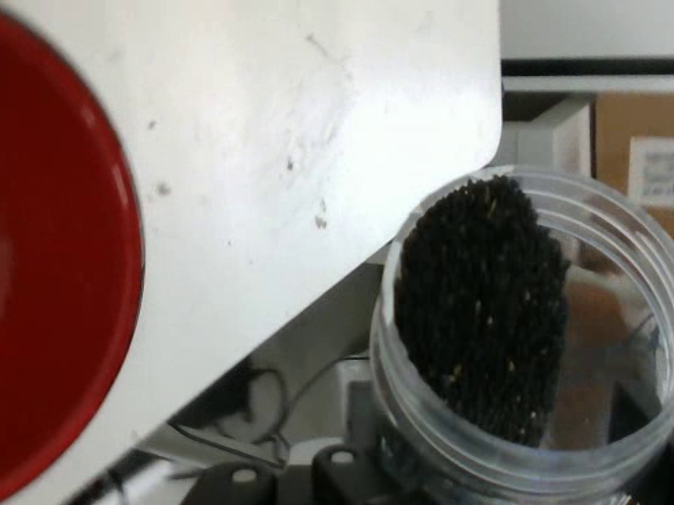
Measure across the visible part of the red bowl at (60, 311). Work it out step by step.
True size ≈ 14.0 cm
Edges: (36, 35), (36, 477)
Size in pixels = 477 − 35 = 442 px
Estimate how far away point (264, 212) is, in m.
0.45
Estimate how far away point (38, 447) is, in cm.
27.8
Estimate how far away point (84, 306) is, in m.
0.30
